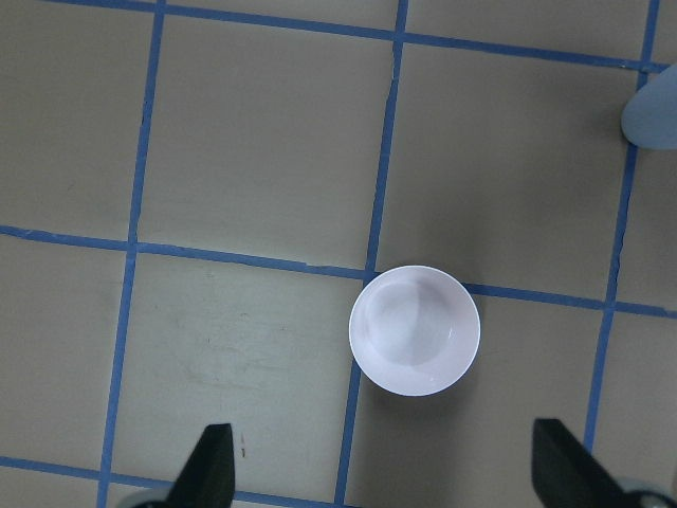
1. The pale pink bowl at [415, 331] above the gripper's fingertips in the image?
yes
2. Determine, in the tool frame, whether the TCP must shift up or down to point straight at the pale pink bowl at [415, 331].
down
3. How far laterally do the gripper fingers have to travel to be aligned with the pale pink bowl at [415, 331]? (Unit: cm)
6.1 cm to the right
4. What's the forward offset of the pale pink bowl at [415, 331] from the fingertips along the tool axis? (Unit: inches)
12.7 in
